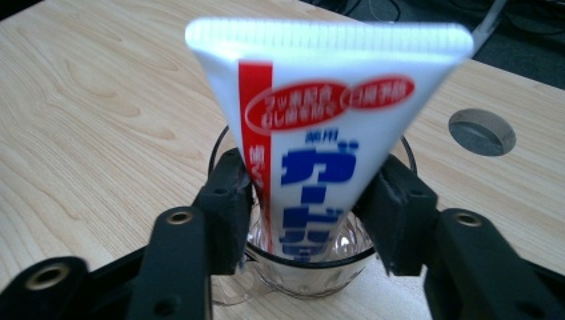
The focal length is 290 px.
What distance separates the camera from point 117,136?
25.4cm

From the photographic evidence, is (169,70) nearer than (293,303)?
No

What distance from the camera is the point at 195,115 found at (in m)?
0.262

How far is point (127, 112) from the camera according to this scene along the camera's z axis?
0.270 metres

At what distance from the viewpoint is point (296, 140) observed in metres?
0.066

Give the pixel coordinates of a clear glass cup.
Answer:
(307, 266)

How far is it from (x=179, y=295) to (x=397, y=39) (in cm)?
5.9

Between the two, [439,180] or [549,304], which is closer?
[549,304]

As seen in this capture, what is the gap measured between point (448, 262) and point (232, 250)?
0.052m

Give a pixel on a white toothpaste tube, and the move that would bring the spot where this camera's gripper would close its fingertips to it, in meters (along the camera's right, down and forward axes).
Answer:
(320,126), offset (0.000, -0.014, -0.049)

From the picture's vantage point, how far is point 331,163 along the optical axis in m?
0.071

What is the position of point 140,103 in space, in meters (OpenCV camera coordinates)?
(-0.135, -0.054, 0.275)

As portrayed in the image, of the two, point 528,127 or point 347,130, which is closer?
point 347,130

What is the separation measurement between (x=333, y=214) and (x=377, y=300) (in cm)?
11.6

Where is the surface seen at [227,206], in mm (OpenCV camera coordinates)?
(-14, 12, 74)

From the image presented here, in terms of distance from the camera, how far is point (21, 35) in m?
0.354

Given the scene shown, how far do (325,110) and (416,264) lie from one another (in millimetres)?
51

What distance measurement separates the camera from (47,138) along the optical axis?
260 millimetres

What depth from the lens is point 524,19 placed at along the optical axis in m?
1.333
